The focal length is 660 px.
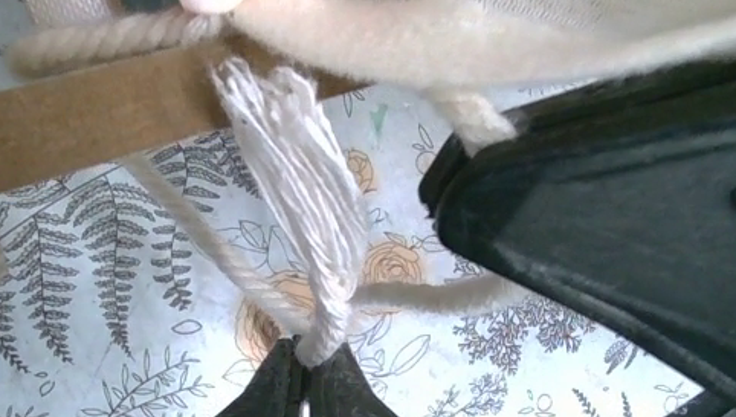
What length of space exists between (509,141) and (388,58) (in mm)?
18

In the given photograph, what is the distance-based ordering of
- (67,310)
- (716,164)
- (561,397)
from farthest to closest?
(561,397), (67,310), (716,164)

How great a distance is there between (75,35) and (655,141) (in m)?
0.076

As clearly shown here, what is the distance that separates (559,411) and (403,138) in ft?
0.435

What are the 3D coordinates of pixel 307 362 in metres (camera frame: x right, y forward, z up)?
(-0.011, 0.120, -0.029)

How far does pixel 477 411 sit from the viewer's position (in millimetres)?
256

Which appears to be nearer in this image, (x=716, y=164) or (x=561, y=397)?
(x=716, y=164)

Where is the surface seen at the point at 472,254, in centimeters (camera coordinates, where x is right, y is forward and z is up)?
(1.3, 8.6, -0.6)

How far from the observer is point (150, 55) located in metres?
0.089

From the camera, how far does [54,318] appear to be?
19.2 cm

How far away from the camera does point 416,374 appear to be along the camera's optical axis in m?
0.245

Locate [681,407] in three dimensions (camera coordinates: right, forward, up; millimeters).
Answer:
(145, 305, -92)

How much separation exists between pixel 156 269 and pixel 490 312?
12.9 cm

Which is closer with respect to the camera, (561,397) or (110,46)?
(110,46)

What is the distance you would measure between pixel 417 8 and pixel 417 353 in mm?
180

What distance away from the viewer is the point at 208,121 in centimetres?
9.3

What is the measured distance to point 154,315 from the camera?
8.05 inches

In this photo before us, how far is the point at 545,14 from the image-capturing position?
8.0 cm

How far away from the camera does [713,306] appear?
0.088m

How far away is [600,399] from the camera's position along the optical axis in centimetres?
28.3

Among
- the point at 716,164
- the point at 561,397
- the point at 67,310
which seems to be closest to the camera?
the point at 716,164

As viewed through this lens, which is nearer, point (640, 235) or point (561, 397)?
point (640, 235)

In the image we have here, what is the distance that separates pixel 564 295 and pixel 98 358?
0.159 metres
